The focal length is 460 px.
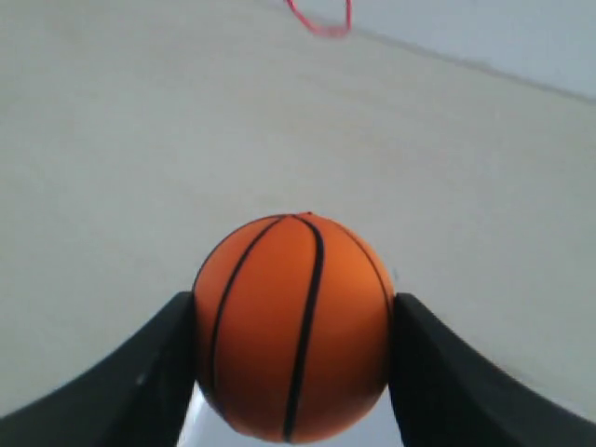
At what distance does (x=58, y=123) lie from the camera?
1.518 feet

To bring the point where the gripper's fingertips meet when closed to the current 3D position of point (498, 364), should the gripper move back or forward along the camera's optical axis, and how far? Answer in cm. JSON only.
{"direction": "forward", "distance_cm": 18.1}

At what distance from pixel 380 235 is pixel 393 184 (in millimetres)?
41

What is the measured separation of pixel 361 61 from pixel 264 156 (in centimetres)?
11.6

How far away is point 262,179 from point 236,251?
278 millimetres

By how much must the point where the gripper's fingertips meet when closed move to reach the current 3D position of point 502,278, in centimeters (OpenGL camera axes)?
(14.2, -1.9, -19.8)

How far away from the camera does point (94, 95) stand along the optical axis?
0.46m

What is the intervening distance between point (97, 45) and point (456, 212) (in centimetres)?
39.1

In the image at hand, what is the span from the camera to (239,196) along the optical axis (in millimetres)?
388

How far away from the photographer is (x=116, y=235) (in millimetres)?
408

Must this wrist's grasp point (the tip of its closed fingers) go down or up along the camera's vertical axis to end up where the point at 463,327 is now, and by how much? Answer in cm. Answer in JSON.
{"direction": "down", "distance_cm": 5.1}

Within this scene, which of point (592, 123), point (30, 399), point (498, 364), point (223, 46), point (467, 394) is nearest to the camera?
point (467, 394)

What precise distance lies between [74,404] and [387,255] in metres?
0.29

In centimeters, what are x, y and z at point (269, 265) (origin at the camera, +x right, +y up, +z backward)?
(-0.6, -1.4, -10.6)

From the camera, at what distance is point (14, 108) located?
1.586 feet

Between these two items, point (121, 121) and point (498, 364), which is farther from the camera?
point (121, 121)

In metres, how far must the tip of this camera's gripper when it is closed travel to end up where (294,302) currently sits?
0.02

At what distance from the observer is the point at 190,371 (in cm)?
10.1

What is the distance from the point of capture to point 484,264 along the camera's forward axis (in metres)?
0.32

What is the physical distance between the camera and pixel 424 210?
34.6 cm

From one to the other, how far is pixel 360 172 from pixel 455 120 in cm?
8.3

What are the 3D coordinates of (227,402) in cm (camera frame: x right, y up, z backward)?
(-1.5, -4.4, -10.3)

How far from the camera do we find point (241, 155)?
399mm

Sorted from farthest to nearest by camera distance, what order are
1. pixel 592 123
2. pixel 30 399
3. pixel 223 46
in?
pixel 223 46 > pixel 30 399 > pixel 592 123

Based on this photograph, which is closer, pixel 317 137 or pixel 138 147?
pixel 317 137

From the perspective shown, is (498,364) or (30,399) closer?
(498,364)

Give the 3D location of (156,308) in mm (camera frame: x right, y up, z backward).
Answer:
(-114, -85, -377)
